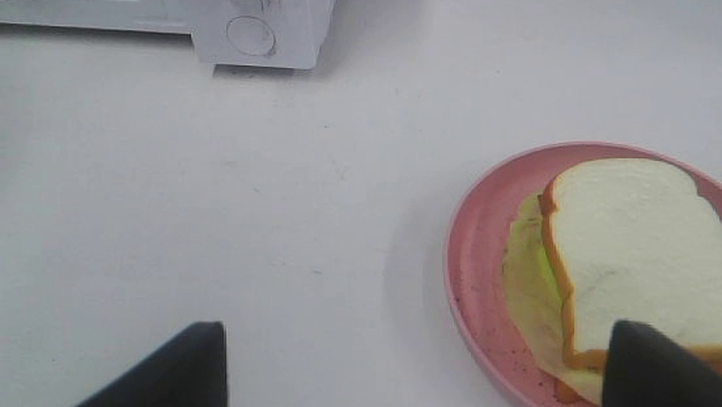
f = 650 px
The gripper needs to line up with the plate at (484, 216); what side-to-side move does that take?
Right by 2.0 in.
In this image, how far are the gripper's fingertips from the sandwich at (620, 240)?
Roughly 10.8 in.
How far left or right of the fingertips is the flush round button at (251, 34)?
Left by 4.6 in.
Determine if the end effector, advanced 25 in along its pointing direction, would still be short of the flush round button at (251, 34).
No.
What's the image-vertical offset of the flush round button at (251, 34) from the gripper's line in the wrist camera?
Up by 0.5 in.
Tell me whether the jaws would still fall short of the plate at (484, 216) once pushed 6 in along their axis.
Yes.
